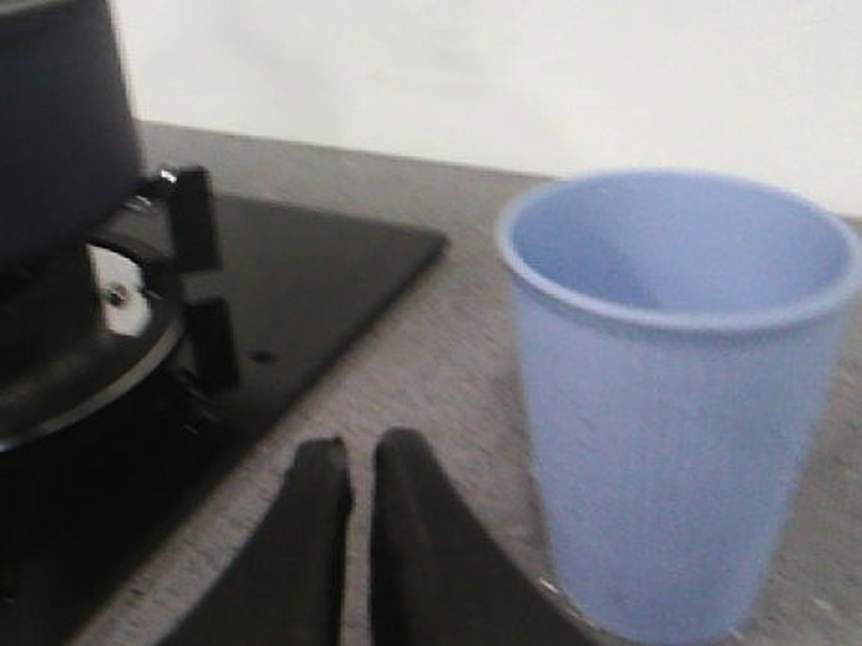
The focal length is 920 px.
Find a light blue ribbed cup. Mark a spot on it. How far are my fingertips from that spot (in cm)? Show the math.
Where the fingertips would meet: at (373, 501), depth: about 11.7 cm
Light blue ribbed cup: at (682, 298), depth: about 24.6 cm
Ahead = object depth - fingertip depth = 24.6 - 11.7 = 12.9 cm
Right of the fingertips: about 8.3 cm
Down from the fingertips: about -1.9 cm
Straight-line distance = sqrt(ahead^2 + right^2 + down^2) = sqrt(12.9^2 + 8.3^2 + (-1.9)^2) = 15.5 cm
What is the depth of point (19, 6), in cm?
29.9
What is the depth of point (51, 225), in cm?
32.6
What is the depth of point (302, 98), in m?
0.589
